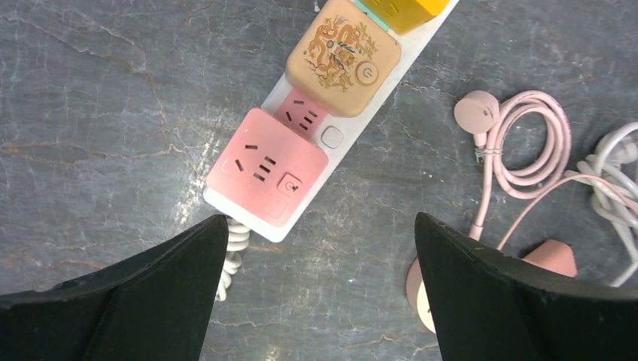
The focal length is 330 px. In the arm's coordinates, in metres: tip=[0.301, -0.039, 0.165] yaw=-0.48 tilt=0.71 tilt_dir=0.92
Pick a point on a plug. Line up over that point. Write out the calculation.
Plug: at (268, 167)
Spot straight below the gripper: (306, 192)
Gap right in the image ≈ -0.024 m
Gap up in the image ≈ 0.017 m
Image right, in the arm's axes = (cos(yaw), sin(yaw)) = (cos(-0.48), sin(-0.48)) = (0.887, -0.462)
Image up, in the arm's axes = (-sin(yaw), cos(yaw)) = (0.462, 0.887)
Move = gap right × image right + gap up × image up = -0.024 × (0.887, -0.462) + 0.017 × (0.462, 0.887) = (-0.013, 0.026) m
Goal = tip + move = (0.301, -0.039) + (-0.013, 0.026) = (0.288, -0.013) m
Distance to move = √((-0.013)² + 0.026²) = 0.029 m
Lined up already (within 0.02 m)? 0.029 ≥ 0.02, so no
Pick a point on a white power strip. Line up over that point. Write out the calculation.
White power strip: at (350, 125)
Spot straight below the gripper: (306, 192)
Gap right in the image ≈ 0.043 m
Gap up in the image ≈ 0.041 m
Image right, in the arm's axes = (cos(yaw), sin(yaw)) = (cos(-0.48), sin(-0.48)) = (0.887, -0.462)
Image up, in the arm's axes = (-sin(yaw), cos(yaw)) = (0.462, 0.887)
Move = gap right × image right + gap up × image up = 0.043 × (0.887, -0.462) + 0.041 × (0.462, 0.887) = (0.057, 0.017) m
Goal = tip + move = (0.301, -0.039) + (0.057, 0.017) = (0.358, -0.022) m
Distance to move = √(0.057² + 0.017²) = 0.059 m
Lined up already (within 0.02 m)? 0.059 ≥ 0.02, so no
